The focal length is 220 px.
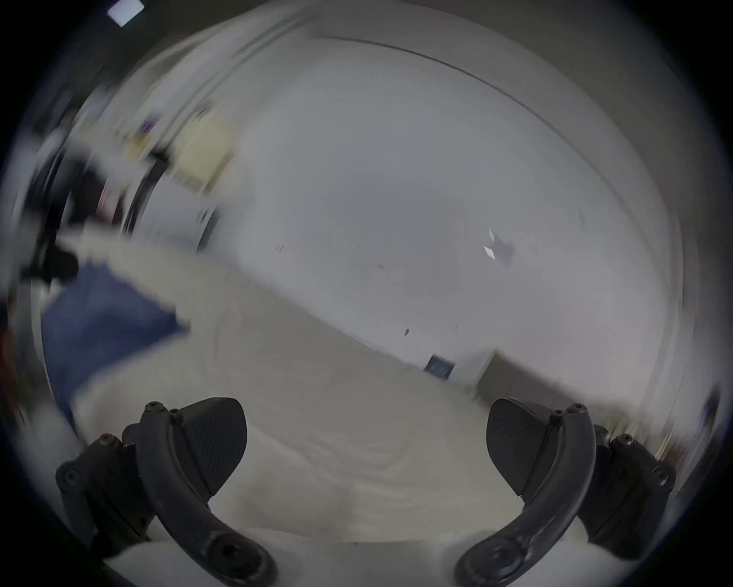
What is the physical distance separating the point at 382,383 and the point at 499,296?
98.6cm

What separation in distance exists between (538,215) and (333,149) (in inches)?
61.55

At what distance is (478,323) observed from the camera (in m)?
1.247

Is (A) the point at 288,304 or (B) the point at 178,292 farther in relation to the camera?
(A) the point at 288,304

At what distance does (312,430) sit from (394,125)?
179.5 cm

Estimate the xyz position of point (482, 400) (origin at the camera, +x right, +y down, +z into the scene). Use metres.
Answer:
(0.673, 0.619, 1.048)

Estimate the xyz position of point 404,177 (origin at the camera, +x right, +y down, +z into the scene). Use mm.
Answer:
(248, -766, 1284)

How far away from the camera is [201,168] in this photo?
1.068 m

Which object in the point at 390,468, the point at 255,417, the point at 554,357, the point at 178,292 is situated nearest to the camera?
the point at 255,417

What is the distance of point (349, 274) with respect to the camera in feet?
4.347

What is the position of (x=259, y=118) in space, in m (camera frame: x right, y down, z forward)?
(-0.974, -1.604, 1.399)

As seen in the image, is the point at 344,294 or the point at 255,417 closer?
the point at 255,417

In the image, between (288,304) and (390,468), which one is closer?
(390,468)

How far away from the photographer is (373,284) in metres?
1.311

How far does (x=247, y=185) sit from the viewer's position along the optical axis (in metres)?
1.401

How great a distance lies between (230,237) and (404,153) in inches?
55.50

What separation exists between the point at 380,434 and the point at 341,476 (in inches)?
7.25

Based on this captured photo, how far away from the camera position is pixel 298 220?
4.452 feet

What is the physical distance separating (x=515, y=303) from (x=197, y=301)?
1.646 meters

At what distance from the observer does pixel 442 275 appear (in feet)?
4.163

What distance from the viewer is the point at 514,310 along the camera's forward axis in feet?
3.999

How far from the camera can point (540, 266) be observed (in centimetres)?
119.2

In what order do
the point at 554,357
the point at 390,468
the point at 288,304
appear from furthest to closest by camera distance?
the point at 554,357
the point at 288,304
the point at 390,468
